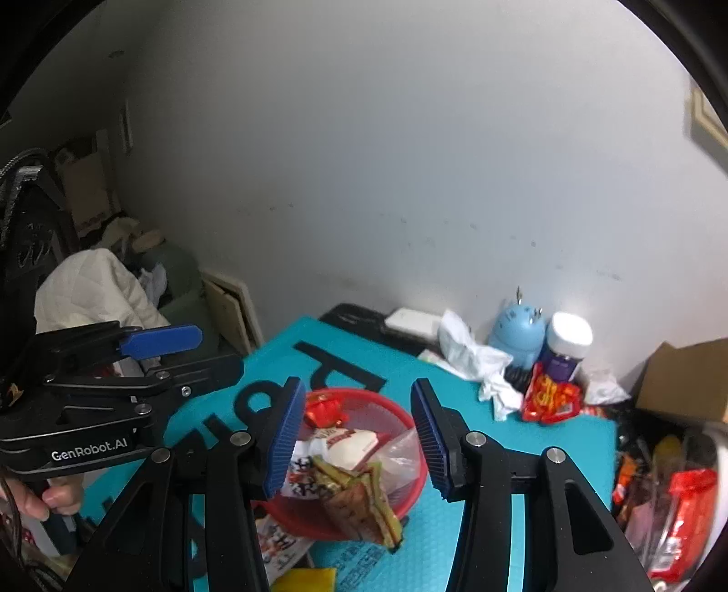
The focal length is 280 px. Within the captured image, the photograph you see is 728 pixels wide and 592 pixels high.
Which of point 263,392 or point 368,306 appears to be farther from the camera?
point 368,306

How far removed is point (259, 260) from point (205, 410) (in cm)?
50.2

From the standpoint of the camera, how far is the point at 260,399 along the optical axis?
0.38m

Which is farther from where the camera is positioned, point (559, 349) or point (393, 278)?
point (393, 278)

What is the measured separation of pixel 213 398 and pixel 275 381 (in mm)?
104

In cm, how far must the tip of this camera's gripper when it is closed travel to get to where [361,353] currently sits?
31.9

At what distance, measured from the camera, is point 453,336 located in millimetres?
392

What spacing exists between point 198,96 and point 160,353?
2.910 feet

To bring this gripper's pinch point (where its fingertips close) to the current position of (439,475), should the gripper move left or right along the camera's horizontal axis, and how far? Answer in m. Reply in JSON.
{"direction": "right", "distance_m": 0.023}

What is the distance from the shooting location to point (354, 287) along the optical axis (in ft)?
1.91

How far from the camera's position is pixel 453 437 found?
78 mm

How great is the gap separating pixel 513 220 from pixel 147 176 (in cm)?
171.5

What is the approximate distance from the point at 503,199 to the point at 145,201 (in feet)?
6.18

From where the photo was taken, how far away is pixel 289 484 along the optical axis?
0.23 meters

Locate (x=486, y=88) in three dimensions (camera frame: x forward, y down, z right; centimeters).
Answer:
(25.4, -29.3, 16.8)

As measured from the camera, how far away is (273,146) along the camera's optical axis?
1.690 ft

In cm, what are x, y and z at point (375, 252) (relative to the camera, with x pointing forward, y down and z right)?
(50.6, -10.7, 3.1)

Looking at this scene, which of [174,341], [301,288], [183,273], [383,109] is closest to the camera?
[174,341]

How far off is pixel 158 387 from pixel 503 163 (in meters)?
0.42

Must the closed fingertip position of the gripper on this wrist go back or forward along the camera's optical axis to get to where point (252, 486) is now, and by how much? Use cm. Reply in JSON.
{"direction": "back", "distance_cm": 6.8}

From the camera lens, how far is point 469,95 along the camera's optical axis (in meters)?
0.27

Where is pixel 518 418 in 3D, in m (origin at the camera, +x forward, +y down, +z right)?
(0.310, 0.144, 0.214)

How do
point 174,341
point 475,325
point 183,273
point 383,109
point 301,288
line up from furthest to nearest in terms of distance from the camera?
point 183,273 → point 301,288 → point 475,325 → point 383,109 → point 174,341

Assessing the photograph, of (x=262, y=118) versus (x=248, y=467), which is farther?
(x=262, y=118)

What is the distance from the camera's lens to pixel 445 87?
0.28 m

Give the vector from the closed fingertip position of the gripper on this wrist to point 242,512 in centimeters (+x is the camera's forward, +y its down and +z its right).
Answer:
(-8.1, 1.0, -2.8)

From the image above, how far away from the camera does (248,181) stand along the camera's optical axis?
0.62 meters
